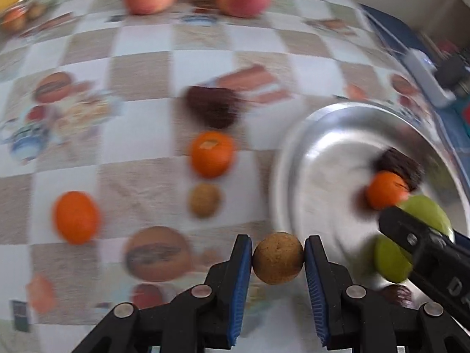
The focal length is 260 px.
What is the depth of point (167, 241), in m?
0.17
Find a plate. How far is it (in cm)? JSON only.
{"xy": [323, 168], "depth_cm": 23.4}
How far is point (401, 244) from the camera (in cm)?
12.9
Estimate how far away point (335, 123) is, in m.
0.24
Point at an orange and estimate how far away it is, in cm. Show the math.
Position in the image: (212, 149)
Edge pixels: (213, 131), (213, 177)
Size in pixels = 177 - 131 = 46 px
Actual size ≈ 3.4 cm
Depth = focal length * actual size / size in pixels = 260 * 3.4 / 46 = 19.2 cm
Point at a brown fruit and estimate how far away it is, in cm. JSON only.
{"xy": [278, 255], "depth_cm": 11.1}
